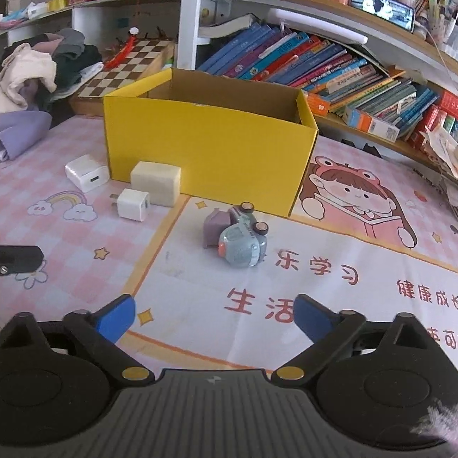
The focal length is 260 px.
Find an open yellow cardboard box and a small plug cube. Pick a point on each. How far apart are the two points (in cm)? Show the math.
Open yellow cardboard box: at (207, 141), depth: about 26.5 cm
Small plug cube: at (133, 204), depth: about 26.8 cm
Offset across the image: about 10.2 cm
Depth offset = 26.8 - 26.5 = 0.3 cm
Straight-line distance = sqrt(offset across the image^2 + depth offset^2) = sqrt(10.2^2 + 0.3^2) = 10.2 cm
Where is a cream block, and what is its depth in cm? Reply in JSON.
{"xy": [156, 183], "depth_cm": 28.5}
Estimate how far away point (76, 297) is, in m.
0.208
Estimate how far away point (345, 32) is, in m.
0.366
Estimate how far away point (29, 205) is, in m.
0.285
